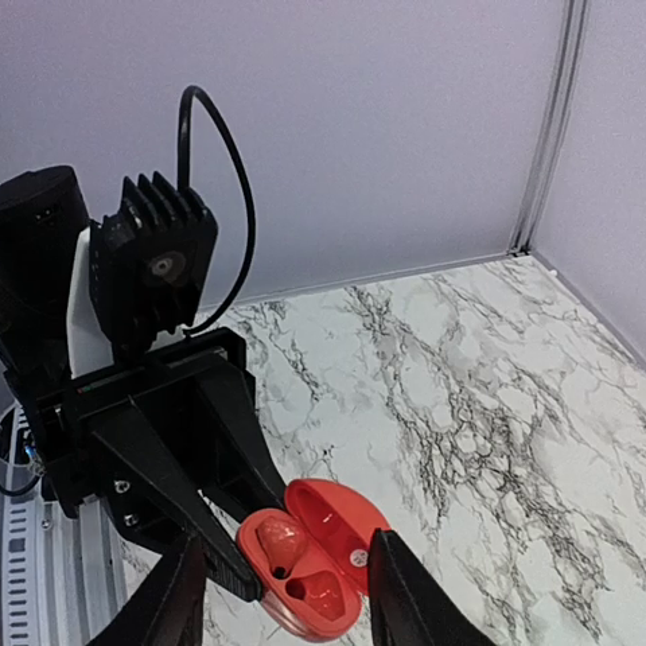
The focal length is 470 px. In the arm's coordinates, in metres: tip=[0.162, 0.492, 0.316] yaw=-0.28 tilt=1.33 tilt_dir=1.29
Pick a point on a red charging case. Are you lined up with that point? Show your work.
Red charging case: pixel (316, 541)
Going straight down, the gripper lands at: (287, 601)
Gap right in the image: about 0.009 m
Gap up in the image: about 0.021 m
Image right, in the arm's axes = (cos(yaw), sin(yaw)) = (cos(-0.28), sin(-0.28)) = (0.961, -0.276)
Image up, in the arm's axes = (-sin(yaw), cos(yaw)) = (0.276, 0.961)
Move = gap right * image right + gap up * image up = 0.009 * (0.961, -0.276) + 0.021 * (0.276, 0.961) = (0.014, 0.018) m
Target = tip + move = (0.162, 0.492) + (0.014, 0.018) = (0.176, 0.510) m
Length of the move = sqrt(0.014^2 + 0.018^2) = 0.023 m
Lined up (within 0.02 m)? 0.023 >= 0.02, so no
